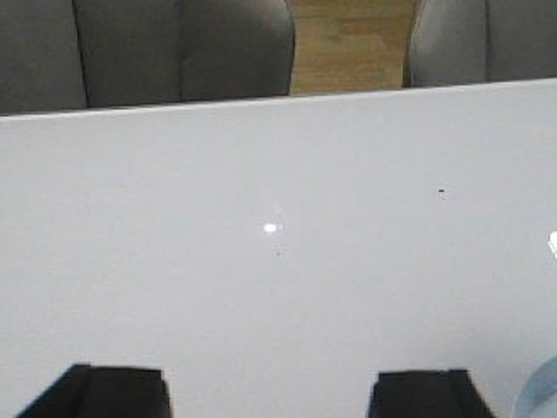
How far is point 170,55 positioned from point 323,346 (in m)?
0.597

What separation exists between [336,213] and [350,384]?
192 millimetres

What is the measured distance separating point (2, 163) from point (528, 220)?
45.8cm

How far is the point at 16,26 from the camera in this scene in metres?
1.019

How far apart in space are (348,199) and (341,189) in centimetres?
1.6

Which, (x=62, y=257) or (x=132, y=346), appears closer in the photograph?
(x=132, y=346)

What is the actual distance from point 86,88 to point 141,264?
51.1 centimetres

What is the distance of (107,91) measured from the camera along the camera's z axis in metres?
1.090

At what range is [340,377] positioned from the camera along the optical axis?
1.787ft

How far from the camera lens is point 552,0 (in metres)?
1.037

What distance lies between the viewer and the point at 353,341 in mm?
571

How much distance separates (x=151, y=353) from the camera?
0.562 metres

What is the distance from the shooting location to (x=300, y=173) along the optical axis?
2.441ft

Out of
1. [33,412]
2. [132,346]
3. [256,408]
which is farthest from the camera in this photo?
[132,346]

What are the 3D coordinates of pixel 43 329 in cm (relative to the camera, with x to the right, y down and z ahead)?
(-16.3, 8.4, 58.2)

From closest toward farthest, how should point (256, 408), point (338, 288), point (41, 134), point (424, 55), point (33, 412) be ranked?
point (33, 412) → point (256, 408) → point (338, 288) → point (41, 134) → point (424, 55)

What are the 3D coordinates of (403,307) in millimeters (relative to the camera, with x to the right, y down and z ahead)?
(90, 71, 601)

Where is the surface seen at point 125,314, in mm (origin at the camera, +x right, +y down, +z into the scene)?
(-108, 75, 593)

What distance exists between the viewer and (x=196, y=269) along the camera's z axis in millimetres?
634

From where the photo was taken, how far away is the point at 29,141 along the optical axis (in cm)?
78.4

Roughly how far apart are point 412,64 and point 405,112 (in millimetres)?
136

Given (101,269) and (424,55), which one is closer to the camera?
(101,269)

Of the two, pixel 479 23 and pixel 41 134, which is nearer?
pixel 41 134
